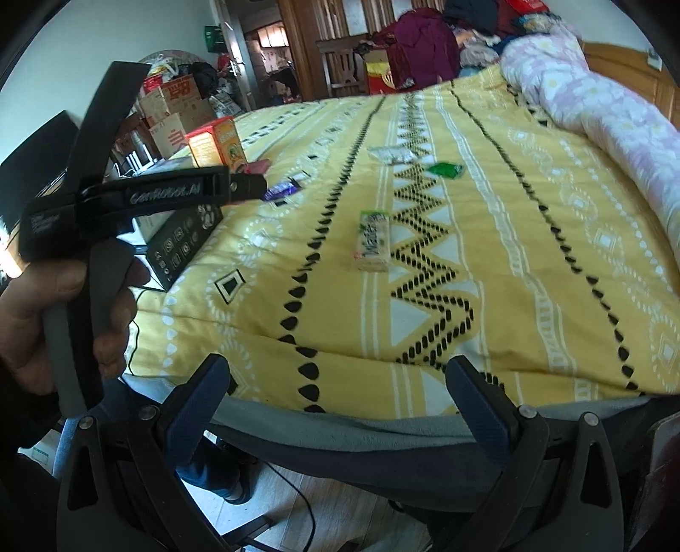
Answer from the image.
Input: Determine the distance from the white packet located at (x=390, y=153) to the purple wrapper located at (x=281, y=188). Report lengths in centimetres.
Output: 22.5 cm or so.
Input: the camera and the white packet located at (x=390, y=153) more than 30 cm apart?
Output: yep
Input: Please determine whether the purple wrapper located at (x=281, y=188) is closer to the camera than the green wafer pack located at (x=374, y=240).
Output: nope
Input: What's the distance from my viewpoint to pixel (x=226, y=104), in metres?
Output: Its depth is about 1.660 m.
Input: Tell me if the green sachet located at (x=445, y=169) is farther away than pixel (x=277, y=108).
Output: nope
